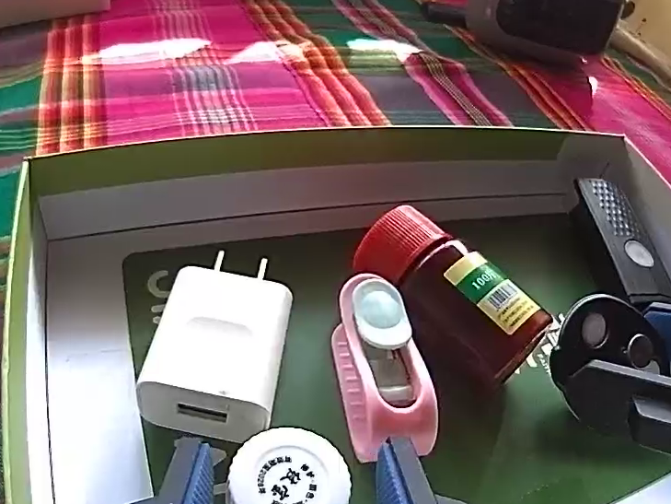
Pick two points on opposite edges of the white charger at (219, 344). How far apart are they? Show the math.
Physical span ≈ 3.1 cm
Endpoints: (155, 332), (281, 357)
Span in the image = sqrt((281 - 155)^2 + (357 - 332)^2) = 128 px
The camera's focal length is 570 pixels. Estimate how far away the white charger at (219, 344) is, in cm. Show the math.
Distance = focal length * physical span / span in the image = 570 * 3.1 / 128 = 13.8 cm
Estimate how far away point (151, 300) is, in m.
0.17
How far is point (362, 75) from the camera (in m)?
0.29
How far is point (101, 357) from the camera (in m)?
0.15
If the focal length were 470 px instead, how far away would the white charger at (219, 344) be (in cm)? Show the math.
Distance = focal length * physical span / span in the image = 470 * 3.1 / 128 = 11.4 cm
